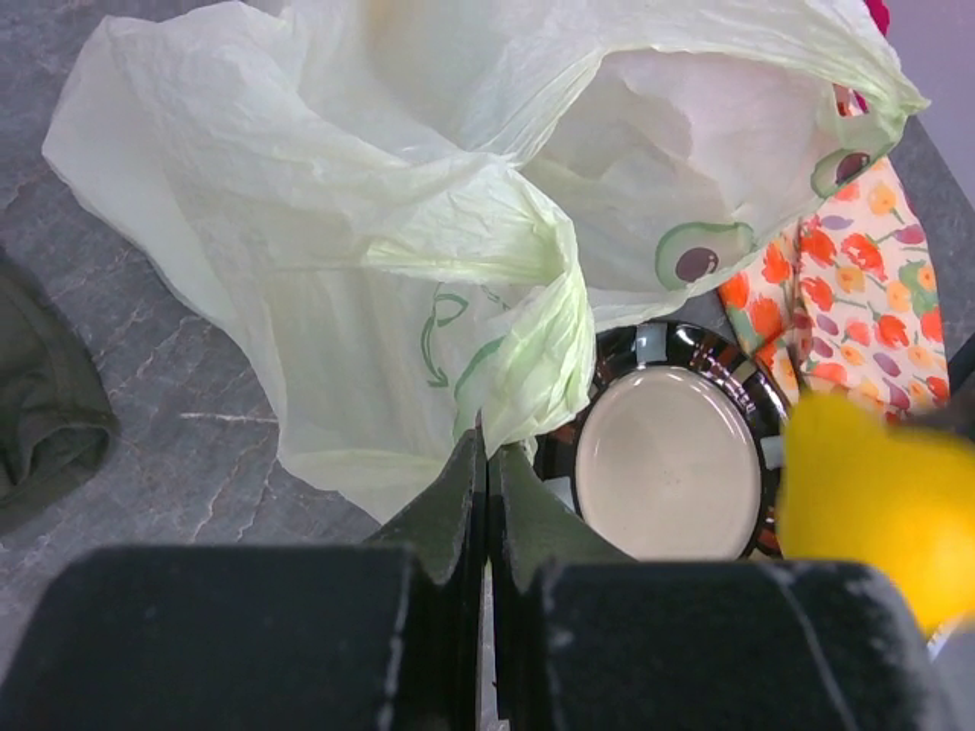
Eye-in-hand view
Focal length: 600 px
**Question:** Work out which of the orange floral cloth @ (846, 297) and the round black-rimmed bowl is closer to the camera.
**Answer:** the round black-rimmed bowl

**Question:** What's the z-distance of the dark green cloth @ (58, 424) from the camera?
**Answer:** roughly 29.3 centimeters

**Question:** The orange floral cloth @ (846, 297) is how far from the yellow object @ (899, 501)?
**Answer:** roughly 38.6 centimeters

